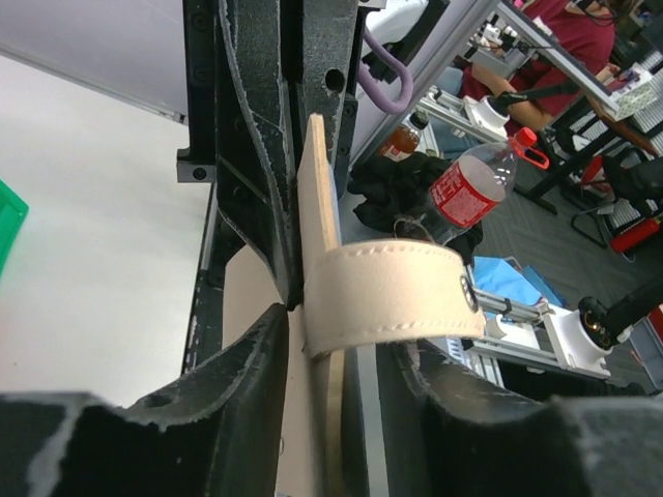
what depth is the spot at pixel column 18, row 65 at 695 millimetres
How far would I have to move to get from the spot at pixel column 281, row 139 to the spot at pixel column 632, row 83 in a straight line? 3329 millimetres
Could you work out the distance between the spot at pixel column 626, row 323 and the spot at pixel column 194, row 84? 991 millimetres
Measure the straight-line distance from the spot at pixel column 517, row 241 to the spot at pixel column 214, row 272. 2676 millimetres
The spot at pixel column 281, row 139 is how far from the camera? 154 millimetres
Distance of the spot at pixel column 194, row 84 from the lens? 178 millimetres
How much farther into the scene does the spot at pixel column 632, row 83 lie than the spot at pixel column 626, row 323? 1829 millimetres
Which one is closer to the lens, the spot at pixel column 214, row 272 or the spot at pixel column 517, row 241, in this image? the spot at pixel column 214, row 272
